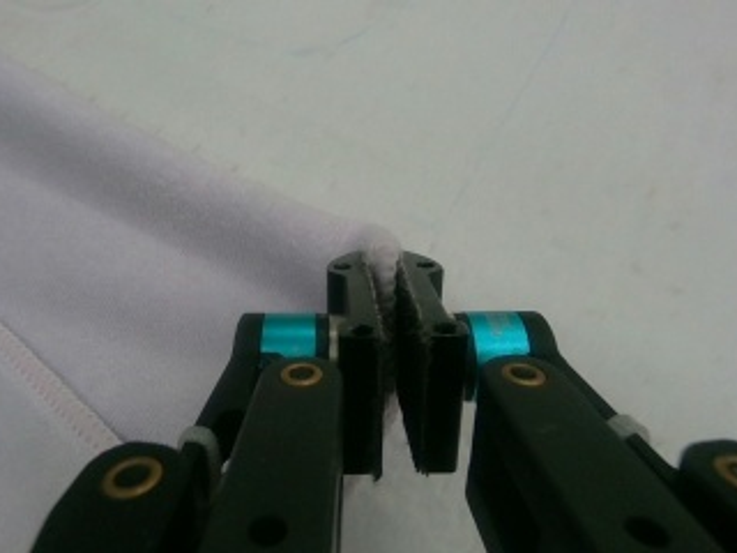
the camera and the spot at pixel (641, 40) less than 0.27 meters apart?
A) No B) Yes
B
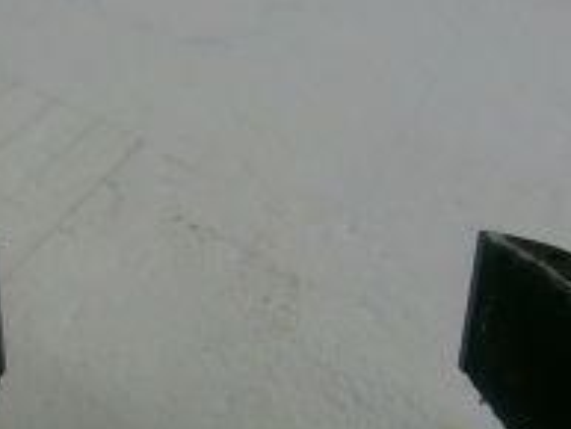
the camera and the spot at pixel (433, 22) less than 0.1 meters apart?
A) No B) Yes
A
